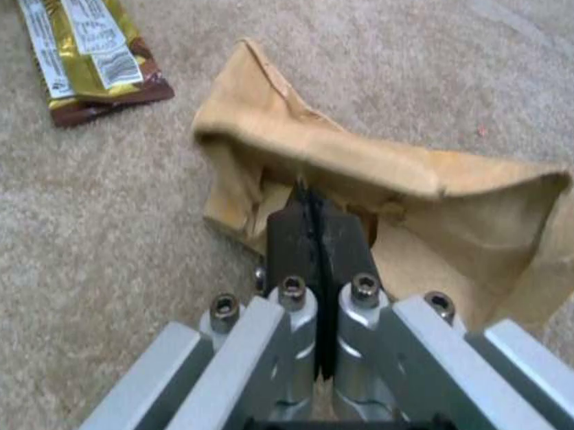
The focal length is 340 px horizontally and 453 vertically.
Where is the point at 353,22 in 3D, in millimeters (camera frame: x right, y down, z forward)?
(68, -150, 345)

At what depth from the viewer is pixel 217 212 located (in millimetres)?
166

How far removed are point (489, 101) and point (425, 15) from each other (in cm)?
12.9

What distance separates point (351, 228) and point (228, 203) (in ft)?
0.231

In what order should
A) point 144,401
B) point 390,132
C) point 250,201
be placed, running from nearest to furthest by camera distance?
point 144,401 → point 250,201 → point 390,132

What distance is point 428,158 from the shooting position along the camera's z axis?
0.432 ft

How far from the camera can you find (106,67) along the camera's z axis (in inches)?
9.06

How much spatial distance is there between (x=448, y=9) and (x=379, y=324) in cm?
41.2

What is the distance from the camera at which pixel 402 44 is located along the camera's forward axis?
332 mm

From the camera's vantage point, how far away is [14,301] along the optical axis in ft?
0.460

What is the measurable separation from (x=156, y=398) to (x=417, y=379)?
54mm

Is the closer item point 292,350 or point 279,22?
point 292,350

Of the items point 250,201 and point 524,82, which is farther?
point 524,82

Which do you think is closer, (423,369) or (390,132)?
(423,369)

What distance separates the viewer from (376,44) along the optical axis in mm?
324

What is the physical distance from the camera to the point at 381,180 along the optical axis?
130 millimetres

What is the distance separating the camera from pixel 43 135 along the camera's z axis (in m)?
0.194

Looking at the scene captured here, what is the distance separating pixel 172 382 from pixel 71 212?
0.137 m

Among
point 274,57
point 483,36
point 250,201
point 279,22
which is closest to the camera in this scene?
point 250,201

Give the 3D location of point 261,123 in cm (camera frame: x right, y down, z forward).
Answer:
(-1.1, -2.8, 13.7)

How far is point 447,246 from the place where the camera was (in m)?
0.145

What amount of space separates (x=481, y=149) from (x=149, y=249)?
24.1cm

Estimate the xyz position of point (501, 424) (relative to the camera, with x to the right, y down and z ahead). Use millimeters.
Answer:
(35, 26, 56)
